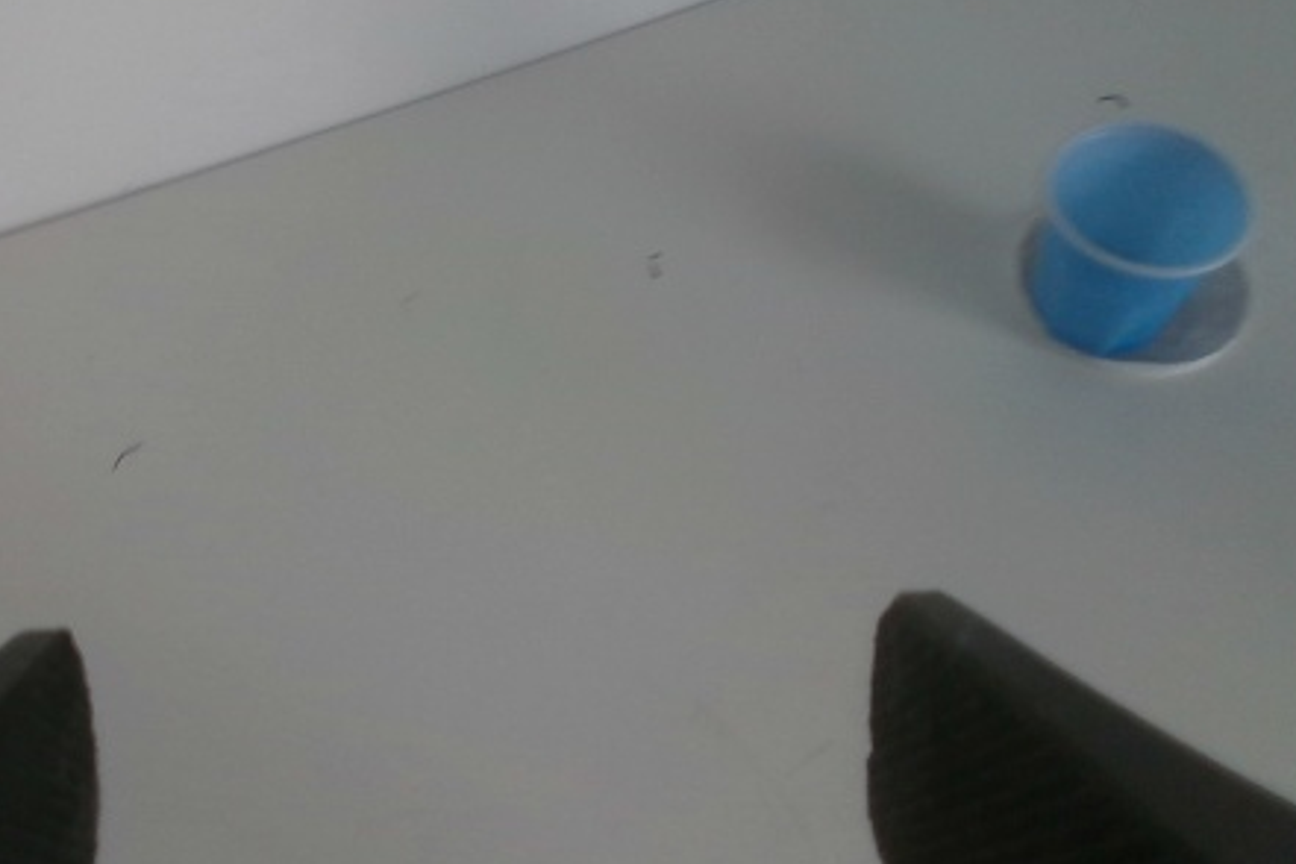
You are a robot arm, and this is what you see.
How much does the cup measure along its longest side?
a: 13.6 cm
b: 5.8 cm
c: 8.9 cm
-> c: 8.9 cm
